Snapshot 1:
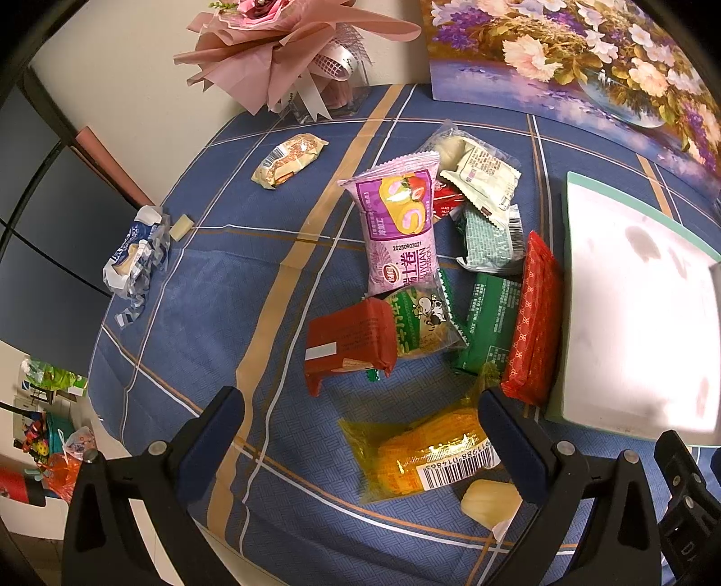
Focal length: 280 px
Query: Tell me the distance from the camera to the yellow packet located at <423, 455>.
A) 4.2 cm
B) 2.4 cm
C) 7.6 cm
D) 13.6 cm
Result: D) 13.6 cm
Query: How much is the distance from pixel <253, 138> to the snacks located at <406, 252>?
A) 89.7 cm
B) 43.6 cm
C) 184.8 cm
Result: B) 43.6 cm
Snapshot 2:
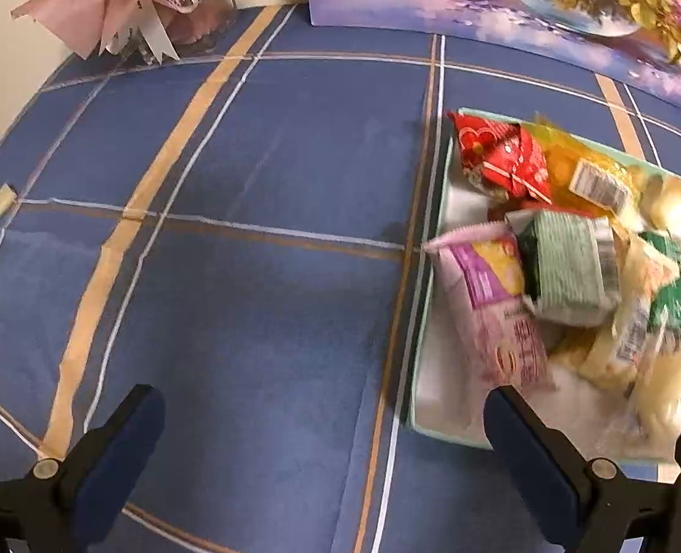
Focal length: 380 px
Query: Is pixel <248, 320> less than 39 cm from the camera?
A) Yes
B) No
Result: A) Yes
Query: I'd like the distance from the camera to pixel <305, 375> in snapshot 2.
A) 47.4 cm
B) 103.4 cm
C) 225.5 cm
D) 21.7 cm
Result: D) 21.7 cm
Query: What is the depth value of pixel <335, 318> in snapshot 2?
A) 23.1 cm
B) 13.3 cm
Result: A) 23.1 cm
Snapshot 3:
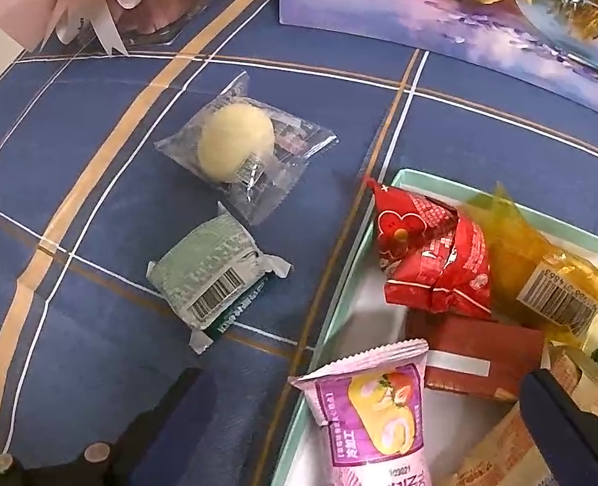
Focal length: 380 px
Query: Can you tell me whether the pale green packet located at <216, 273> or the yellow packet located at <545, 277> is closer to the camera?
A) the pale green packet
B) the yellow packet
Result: B) the yellow packet
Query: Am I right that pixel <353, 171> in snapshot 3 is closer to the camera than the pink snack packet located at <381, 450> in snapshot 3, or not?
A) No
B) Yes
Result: A) No
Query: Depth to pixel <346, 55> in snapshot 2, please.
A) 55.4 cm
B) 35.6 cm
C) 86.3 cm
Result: B) 35.6 cm
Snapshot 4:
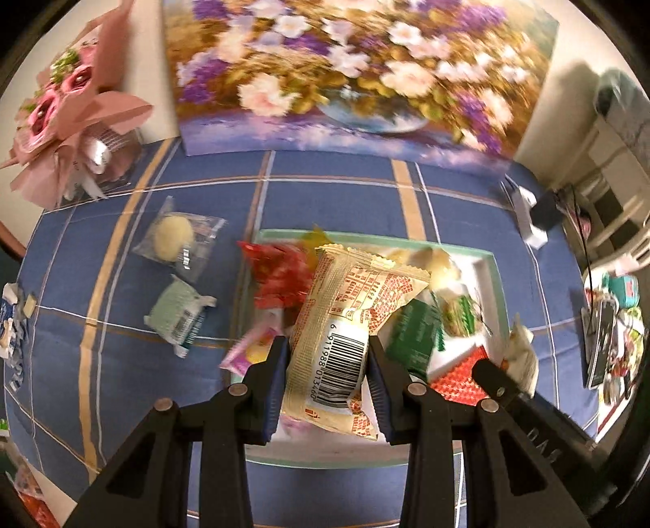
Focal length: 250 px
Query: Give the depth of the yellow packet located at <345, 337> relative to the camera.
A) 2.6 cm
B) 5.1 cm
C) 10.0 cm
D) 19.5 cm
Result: C) 10.0 cm
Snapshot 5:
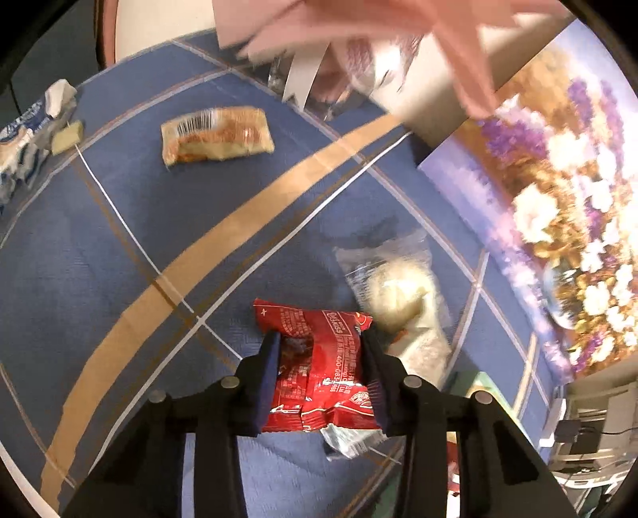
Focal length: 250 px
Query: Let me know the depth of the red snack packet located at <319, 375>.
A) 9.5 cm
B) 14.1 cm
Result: A) 9.5 cm
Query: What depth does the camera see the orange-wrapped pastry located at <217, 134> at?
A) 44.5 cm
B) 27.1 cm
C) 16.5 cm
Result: C) 16.5 cm
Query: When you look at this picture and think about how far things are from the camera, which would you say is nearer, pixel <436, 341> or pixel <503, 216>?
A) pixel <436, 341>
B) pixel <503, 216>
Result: A) pixel <436, 341>
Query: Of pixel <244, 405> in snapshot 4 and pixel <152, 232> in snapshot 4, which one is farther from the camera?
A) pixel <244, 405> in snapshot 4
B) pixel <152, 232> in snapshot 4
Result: B) pixel <152, 232> in snapshot 4
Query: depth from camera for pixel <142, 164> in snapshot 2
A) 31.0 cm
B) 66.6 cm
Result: A) 31.0 cm
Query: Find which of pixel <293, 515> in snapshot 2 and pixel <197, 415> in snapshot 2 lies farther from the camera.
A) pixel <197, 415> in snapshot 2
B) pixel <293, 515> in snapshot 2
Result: A) pixel <197, 415> in snapshot 2
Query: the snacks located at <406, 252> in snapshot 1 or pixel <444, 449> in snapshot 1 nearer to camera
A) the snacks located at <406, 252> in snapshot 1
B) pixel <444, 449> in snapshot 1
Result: B) pixel <444, 449> in snapshot 1
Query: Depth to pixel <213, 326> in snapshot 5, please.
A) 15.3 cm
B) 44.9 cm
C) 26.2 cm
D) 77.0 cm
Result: A) 15.3 cm
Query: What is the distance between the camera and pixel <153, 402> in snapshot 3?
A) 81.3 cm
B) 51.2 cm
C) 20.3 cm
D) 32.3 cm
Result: C) 20.3 cm
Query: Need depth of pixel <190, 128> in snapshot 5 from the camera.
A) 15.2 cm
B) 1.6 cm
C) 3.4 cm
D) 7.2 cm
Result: A) 15.2 cm
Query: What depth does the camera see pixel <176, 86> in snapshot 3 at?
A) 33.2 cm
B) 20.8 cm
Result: A) 33.2 cm
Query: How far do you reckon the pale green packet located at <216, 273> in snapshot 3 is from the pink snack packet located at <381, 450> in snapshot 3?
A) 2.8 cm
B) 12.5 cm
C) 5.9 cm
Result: B) 12.5 cm
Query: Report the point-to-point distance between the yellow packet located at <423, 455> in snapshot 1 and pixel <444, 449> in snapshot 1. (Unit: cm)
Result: 1.2 cm
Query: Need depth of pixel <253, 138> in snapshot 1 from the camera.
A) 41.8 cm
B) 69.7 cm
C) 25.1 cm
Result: A) 41.8 cm
